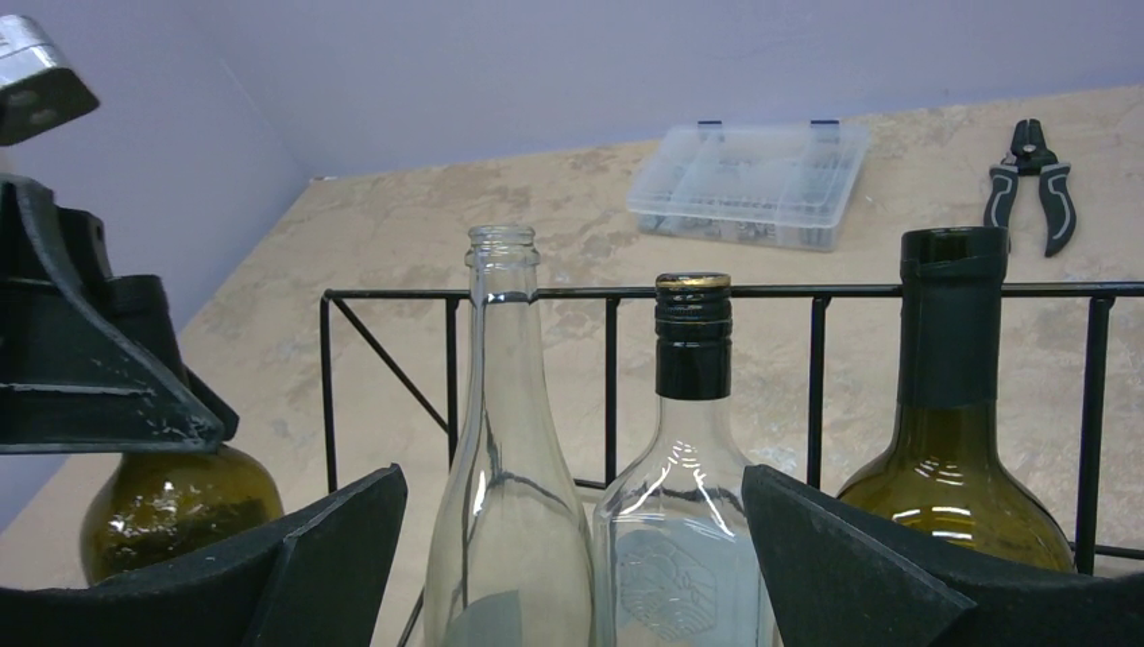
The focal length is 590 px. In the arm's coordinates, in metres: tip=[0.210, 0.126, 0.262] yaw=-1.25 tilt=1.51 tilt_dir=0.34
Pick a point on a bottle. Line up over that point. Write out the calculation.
Bottle: at (939, 485)
Spot straight below the gripper: (656, 603)
Offset right in the image ≈ 0.100 m
Offset up in the image ≈ 0.016 m
Image right, in the arm's axes = (cos(yaw), sin(yaw)) = (cos(-1.25), sin(-1.25)) = (0.315, -0.949)
Image up, in the arm's axes = (-sin(yaw), cos(yaw)) = (0.949, 0.315)
Move = offset right * image right + offset up * image up = 0.100 * (0.315, -0.949) + 0.016 * (0.949, 0.315) = (0.047, -0.090) m
New position = tip + move = (0.210, 0.126) + (0.047, -0.090) = (0.257, 0.036) m
Length of the move = sqrt(0.047^2 + (-0.090)^2) = 0.102 m
Lined up already (within 0.02 m)? 0.102 >= 0.02, so no
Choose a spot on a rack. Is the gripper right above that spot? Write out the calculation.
Rack: at (1102, 293)
Spot straight below the gripper: (656, 603)
Offset right in the image ≈ 0.163 m
Offset up in the image ≈ 0.059 m
Image right, in the arm's axes = (cos(yaw), sin(yaw)) = (cos(-1.25), sin(-1.25)) = (0.315, -0.949)
Image up, in the arm's axes = (-sin(yaw), cos(yaw)) = (0.949, 0.315)
Move = offset right * image right + offset up * image up = 0.163 * (0.315, -0.949) + 0.059 * (0.949, 0.315) = (0.107, -0.136) m
New position = tip + move = (0.210, 0.126) + (0.107, -0.136) = (0.317, -0.010) m
Length of the move = sqrt(0.107^2 + (-0.136)^2) = 0.173 m
Lined up (within 0.02 m)? 0.173 >= 0.02, so no
